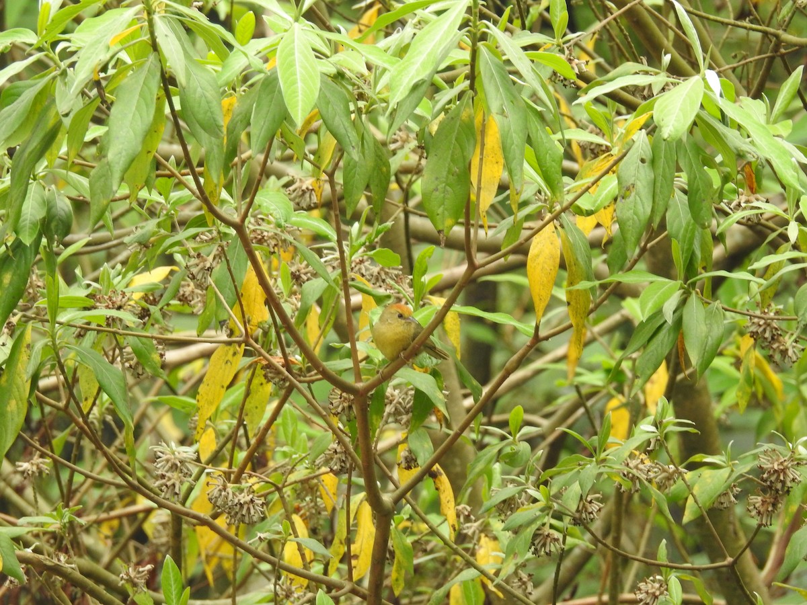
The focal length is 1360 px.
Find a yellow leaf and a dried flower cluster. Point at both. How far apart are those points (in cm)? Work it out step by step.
Yellow leaf: at (574, 305), depth: about 162.2 cm
Dried flower cluster: at (237, 501), depth: about 166.5 cm
Offset across the image: about 47.5 cm
Depth offset = 166.5 - 162.2 = 4.3 cm
Straight-line distance = sqrt(offset across the image^2 + depth offset^2) = sqrt(47.5^2 + 4.3^2) = 47.7 cm
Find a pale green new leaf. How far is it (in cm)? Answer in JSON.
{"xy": [298, 73], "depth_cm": 129.5}
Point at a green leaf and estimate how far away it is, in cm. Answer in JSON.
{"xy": [449, 168], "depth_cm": 141.0}
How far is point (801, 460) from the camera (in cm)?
167.9
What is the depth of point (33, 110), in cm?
139.8
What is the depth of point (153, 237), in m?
1.746
